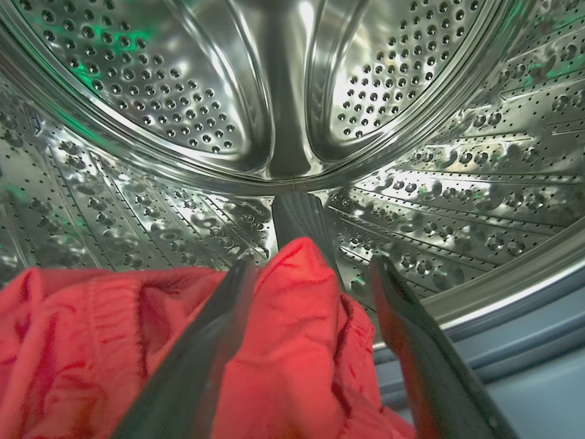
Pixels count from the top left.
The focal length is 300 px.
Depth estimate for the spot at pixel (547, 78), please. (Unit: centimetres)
Around 23.6 cm.
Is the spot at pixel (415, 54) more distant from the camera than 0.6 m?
No
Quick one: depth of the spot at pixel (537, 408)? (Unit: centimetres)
Somewhere near 10.2 cm.
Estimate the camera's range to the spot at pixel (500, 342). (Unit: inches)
5.1 in.
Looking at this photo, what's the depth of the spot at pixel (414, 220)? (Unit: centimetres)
The camera is 31.1 cm from the spot at pixel (414, 220).
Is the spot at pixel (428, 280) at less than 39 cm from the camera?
Yes
